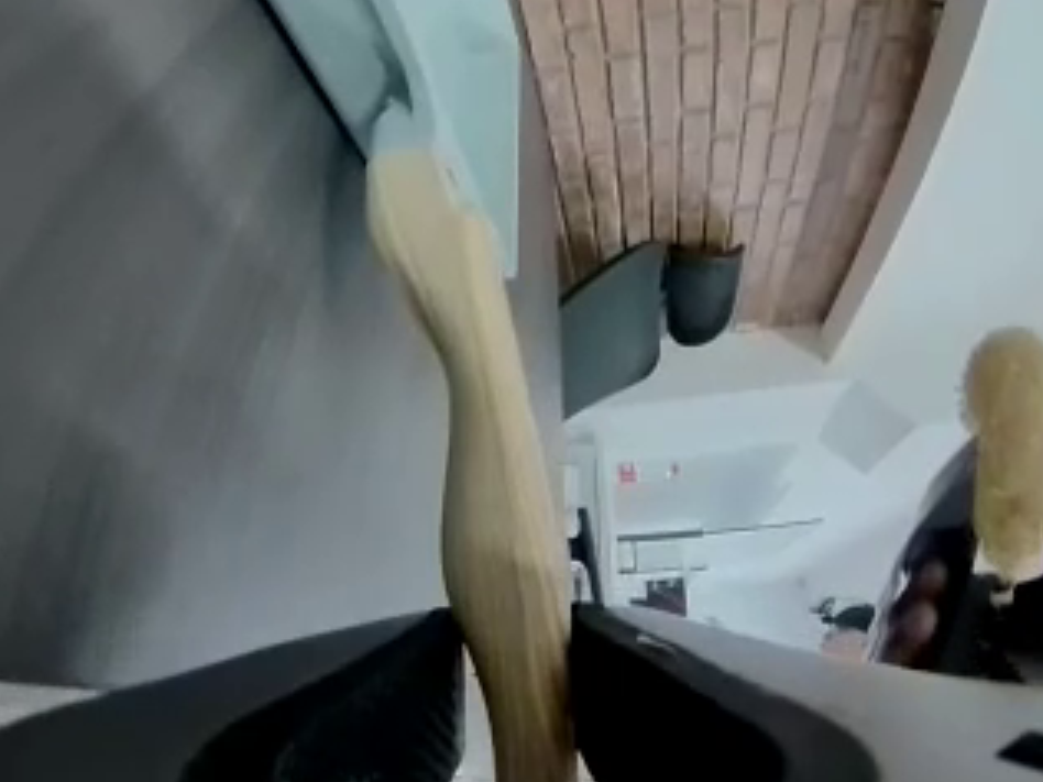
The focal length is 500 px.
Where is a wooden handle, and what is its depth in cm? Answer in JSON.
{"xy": [500, 539], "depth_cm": 9.1}
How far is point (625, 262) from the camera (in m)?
0.89
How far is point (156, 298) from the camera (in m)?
0.07
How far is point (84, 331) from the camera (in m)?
0.06
